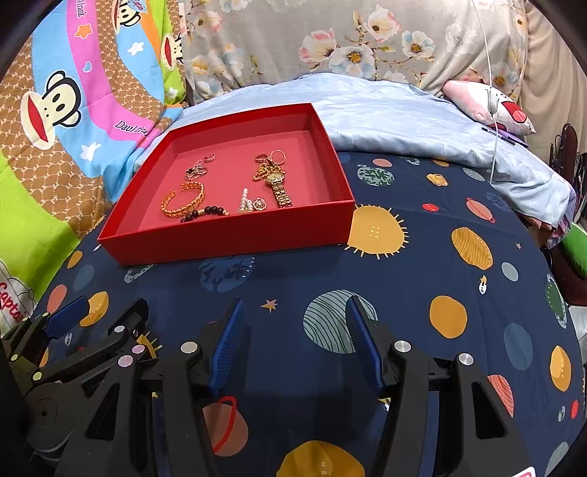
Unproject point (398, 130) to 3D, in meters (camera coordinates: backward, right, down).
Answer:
(-0.344, 0.187, -0.211)

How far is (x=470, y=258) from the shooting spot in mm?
167

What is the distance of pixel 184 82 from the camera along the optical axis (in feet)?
2.324

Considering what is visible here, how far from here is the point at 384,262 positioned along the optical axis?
0.571 ft

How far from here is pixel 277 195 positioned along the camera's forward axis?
23.4cm

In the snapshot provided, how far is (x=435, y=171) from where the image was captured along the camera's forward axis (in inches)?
11.69

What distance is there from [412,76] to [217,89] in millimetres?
984

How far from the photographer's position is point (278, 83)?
2.962ft

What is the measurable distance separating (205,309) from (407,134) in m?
0.397

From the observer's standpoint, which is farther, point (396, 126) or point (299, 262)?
point (396, 126)

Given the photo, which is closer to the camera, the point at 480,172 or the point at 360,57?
the point at 480,172

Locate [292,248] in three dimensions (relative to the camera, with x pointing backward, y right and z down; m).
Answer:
(-0.190, -0.002, 0.001)

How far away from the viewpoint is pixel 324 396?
4.28 inches

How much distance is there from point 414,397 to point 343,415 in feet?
0.233

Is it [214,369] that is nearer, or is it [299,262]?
[214,369]

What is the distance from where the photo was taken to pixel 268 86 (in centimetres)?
84.5

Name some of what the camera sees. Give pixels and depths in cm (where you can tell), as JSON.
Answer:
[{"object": "pink pillow", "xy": [488, 106]}, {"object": "gold braided cuff", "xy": [183, 202], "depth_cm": 25.0}, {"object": "red shallow box", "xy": [228, 235], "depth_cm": 17.0}, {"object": "pearl bracelet", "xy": [244, 200]}, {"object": "white cable", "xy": [496, 144]}, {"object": "gold watch", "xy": [280, 189], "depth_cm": 23.7}]

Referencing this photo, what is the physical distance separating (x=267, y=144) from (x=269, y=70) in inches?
34.52
